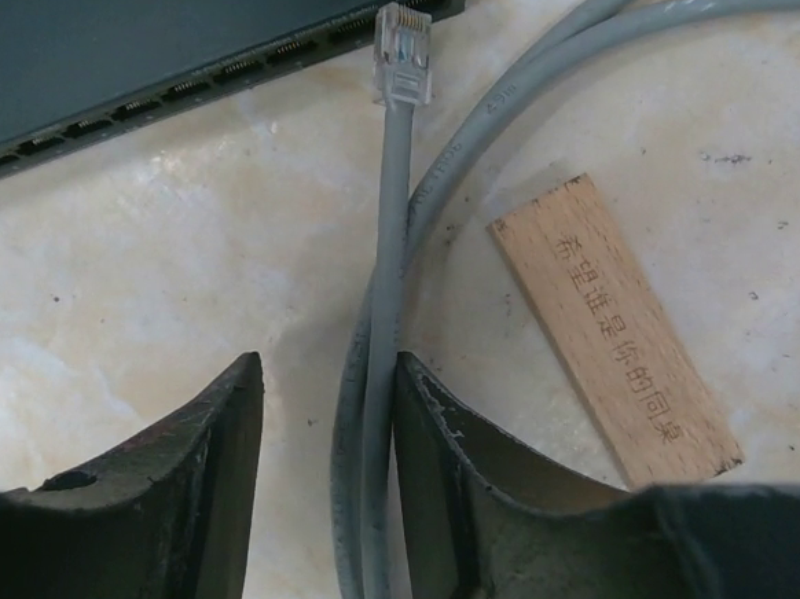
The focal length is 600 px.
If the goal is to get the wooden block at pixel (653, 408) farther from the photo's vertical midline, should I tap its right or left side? Left.
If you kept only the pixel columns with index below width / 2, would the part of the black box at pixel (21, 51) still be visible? Yes.
